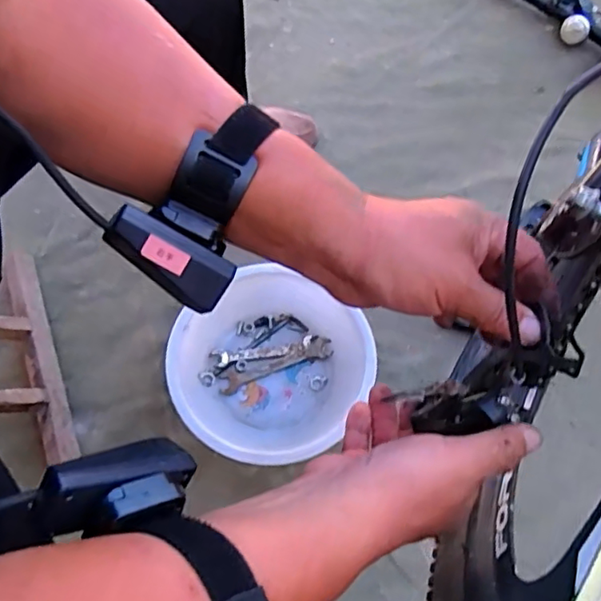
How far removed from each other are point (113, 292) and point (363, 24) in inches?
26.36

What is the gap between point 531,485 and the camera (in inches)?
29.63

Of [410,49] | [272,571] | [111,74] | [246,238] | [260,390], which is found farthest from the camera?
[410,49]

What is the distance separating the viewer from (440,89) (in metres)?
0.988

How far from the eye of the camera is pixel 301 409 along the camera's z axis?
0.762 m

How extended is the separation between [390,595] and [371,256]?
1.743ft

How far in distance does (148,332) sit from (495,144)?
640 millimetres

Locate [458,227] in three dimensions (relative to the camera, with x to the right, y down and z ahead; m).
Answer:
(0.086, -0.040, 0.312)

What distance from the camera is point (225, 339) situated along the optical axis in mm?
785

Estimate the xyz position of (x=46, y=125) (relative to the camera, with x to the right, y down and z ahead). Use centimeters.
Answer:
(-12.8, -8.8, 29.0)

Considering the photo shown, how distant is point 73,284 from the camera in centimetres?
81.0

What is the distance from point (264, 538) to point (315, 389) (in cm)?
52.6

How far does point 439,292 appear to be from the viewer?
307 mm

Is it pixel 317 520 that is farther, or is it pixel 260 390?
pixel 260 390

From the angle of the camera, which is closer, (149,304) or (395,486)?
(395,486)

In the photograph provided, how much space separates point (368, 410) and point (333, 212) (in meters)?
0.155

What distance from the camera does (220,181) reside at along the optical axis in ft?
0.976

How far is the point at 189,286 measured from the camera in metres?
0.315

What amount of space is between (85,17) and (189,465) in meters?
0.222

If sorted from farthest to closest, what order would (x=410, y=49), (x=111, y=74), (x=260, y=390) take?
1. (x=410, y=49)
2. (x=260, y=390)
3. (x=111, y=74)

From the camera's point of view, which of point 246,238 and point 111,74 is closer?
point 111,74

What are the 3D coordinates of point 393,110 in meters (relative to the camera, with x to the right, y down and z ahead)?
(0.159, -0.324, 0.984)

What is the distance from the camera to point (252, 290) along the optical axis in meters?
0.774
